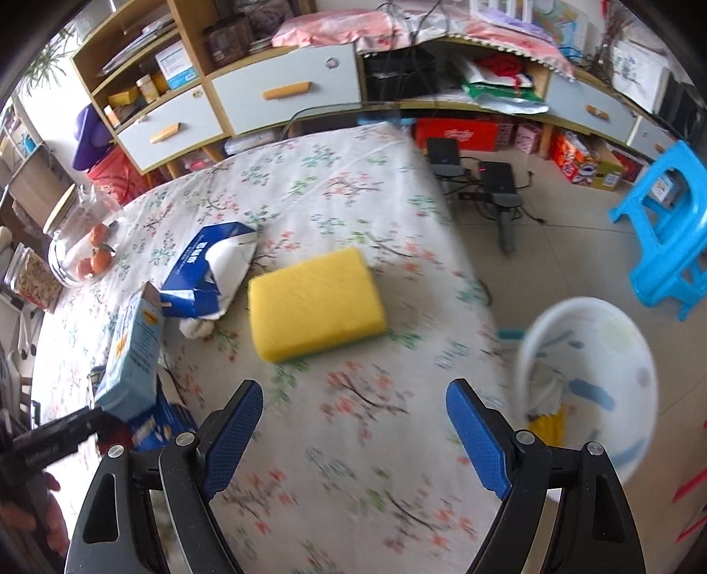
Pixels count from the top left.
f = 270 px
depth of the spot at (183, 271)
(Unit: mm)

The spot at (183, 271) sits about 201 millimeters away.

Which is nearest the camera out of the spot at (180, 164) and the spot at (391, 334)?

Looks like the spot at (391, 334).

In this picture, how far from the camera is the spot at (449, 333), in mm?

It's 183 millimeters away.

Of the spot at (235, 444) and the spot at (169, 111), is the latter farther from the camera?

yes

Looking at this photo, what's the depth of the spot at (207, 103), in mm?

It's roughly 493 millimeters from the lens.

